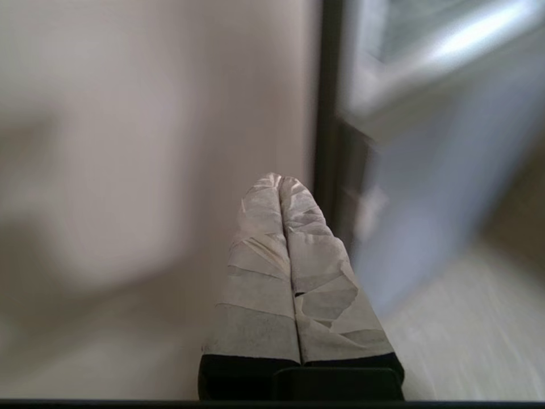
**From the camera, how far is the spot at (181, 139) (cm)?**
about 38.3 centimetres

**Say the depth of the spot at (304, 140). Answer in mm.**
about 519 millimetres

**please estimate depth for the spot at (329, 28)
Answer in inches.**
about 17.1 inches

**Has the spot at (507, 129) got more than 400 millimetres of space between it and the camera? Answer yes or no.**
yes

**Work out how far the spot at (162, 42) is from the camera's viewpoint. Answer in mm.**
about 309 millimetres

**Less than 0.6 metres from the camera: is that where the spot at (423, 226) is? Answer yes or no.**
no

